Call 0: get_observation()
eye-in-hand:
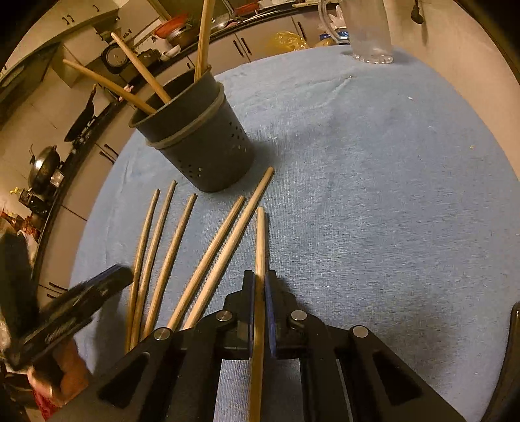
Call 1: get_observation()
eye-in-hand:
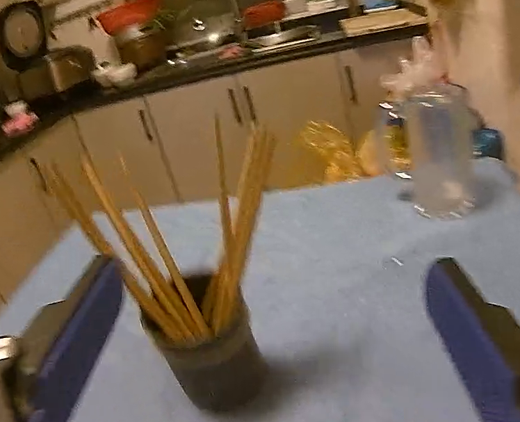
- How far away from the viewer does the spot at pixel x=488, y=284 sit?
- 0.377 meters from the camera.
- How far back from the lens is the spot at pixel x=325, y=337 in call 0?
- The depth is 0.064 meters.
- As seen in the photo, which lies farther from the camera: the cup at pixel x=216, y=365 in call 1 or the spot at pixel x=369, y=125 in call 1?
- I think the spot at pixel x=369, y=125 in call 1.
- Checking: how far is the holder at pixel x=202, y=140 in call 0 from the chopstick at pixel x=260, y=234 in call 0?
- I get 0.083 meters.
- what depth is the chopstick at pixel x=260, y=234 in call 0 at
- About 0.144 meters from the camera.
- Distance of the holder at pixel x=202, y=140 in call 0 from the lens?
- Roughly 0.137 meters.
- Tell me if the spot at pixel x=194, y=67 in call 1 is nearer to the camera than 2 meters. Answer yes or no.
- Yes
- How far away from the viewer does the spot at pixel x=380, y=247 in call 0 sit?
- Its depth is about 0.112 meters.
